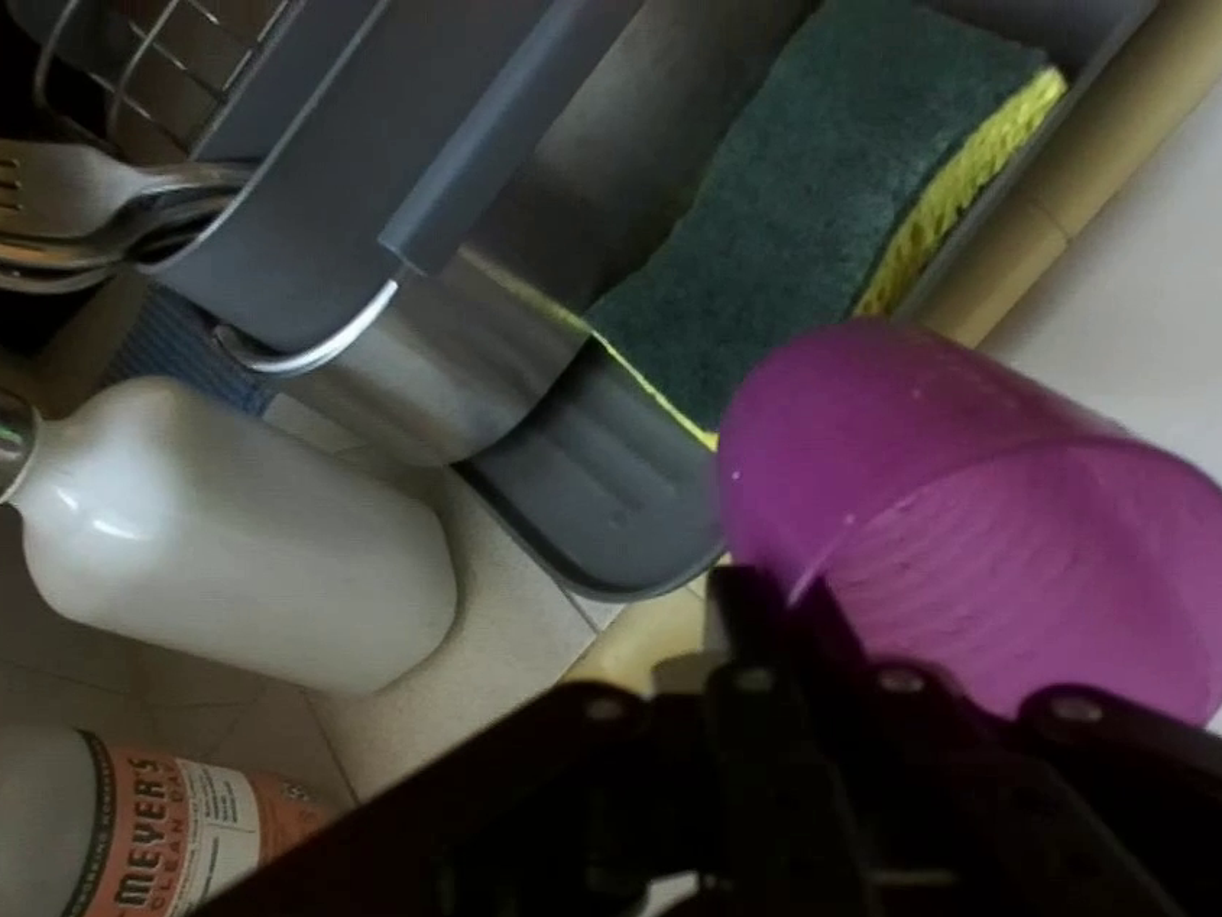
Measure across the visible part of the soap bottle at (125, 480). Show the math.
Physical size: about 7.3 cm
Endpoints: (64, 613), (172, 381)
Apparent size = sqrt((172 - 64)^2 + (613 - 381)^2) = 256 px
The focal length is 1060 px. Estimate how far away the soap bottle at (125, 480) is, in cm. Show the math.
Depth = focal length * physical size / apparent size = 1060 * 7.3 / 256 = 30.2 cm
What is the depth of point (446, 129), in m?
0.26
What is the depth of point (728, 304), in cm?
26.5
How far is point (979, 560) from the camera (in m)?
0.20
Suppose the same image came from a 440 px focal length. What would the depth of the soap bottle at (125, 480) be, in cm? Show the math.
Depth = focal length * physical size / apparent size = 440 * 7.3 / 256 = 12.5 cm
